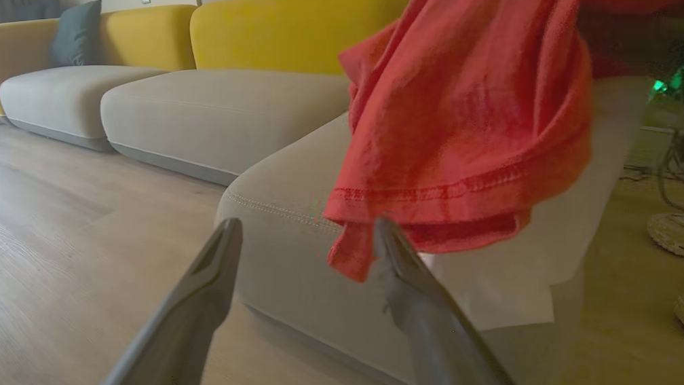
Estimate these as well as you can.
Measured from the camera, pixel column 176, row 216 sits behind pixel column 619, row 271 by twenty-three centimetres.
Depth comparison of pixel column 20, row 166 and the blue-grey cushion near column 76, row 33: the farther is the blue-grey cushion near column 76, row 33.
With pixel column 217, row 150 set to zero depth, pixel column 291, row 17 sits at twenty-nine centimetres.
